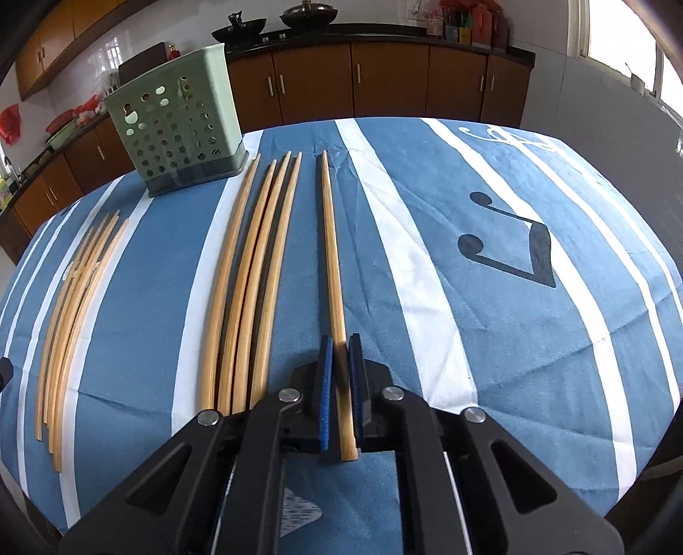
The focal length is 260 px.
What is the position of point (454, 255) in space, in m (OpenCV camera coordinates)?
(0.076, -0.014, 0.164)

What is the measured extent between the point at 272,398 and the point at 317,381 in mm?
19

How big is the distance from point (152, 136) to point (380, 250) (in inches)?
9.99

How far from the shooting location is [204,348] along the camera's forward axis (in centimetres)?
13.2

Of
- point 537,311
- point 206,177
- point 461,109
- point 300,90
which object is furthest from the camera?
point 461,109

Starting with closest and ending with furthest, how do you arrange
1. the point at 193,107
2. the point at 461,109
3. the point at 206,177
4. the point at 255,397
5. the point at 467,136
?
1. the point at 255,397
2. the point at 193,107
3. the point at 206,177
4. the point at 467,136
5. the point at 461,109

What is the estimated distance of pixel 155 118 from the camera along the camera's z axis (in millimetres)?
175

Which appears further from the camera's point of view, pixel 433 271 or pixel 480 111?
pixel 480 111

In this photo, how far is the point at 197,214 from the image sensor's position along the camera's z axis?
0.211 meters

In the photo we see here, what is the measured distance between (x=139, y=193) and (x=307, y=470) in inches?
14.19

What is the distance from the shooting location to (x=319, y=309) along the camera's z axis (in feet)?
0.477

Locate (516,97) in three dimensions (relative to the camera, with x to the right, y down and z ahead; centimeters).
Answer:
(111.2, -114.5, 109.6)

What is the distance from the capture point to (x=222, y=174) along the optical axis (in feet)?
0.801

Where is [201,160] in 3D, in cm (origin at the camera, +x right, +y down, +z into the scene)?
(-14.6, -12.2, 22.8)

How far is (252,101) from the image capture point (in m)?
1.057

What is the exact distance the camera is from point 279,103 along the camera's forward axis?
110.0cm

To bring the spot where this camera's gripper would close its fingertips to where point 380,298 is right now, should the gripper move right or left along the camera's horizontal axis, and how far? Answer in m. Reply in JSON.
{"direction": "right", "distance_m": 0.021}

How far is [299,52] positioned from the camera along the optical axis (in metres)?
0.895

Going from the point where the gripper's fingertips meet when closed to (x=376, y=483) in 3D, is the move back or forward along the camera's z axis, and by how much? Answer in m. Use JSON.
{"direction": "back", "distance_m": 0.040}

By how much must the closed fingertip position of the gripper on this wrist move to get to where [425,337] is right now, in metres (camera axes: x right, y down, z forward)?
(0.043, -0.005, 0.002)

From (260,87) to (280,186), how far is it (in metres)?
1.212

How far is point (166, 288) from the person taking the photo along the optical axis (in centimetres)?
16.0

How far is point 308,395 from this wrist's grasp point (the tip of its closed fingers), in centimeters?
4.8

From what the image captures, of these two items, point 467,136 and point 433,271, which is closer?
point 433,271

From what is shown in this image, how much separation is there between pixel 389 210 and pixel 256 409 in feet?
0.548

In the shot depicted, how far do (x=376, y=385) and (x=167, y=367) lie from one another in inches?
4.76

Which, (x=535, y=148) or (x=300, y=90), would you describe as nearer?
(x=535, y=148)
